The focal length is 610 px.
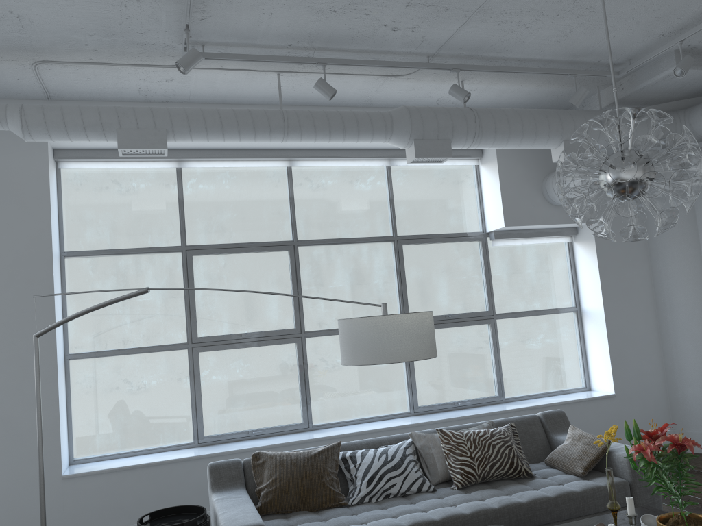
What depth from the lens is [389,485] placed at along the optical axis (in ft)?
11.7

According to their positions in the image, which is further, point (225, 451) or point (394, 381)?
point (394, 381)

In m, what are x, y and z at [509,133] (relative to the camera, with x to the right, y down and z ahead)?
(1.21, -0.99, 4.63)

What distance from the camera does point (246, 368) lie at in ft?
64.9

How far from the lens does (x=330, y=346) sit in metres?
22.3

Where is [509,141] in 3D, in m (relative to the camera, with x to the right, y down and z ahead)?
(1.22, -0.94, 4.68)

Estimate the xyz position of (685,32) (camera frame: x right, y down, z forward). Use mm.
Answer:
(2303, -1590, 4190)

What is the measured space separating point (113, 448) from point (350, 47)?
15.0 metres

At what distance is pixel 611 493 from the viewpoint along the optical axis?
2772 mm

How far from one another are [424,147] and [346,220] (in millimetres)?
19453

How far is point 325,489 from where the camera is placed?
11.5 ft

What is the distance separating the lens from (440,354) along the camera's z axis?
24.9 metres

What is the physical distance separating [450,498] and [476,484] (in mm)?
293

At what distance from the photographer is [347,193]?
2437 centimetres

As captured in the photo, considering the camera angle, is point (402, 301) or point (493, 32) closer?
point (493, 32)

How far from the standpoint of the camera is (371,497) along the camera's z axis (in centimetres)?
353

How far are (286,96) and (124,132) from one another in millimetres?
1363

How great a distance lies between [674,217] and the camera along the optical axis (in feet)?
7.68

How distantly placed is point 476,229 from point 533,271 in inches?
122

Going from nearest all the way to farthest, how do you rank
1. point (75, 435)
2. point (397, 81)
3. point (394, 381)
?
1. point (397, 81)
2. point (75, 435)
3. point (394, 381)

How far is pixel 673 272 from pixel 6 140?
5640 millimetres

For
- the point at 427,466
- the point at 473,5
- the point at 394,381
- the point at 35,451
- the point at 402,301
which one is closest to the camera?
the point at 473,5
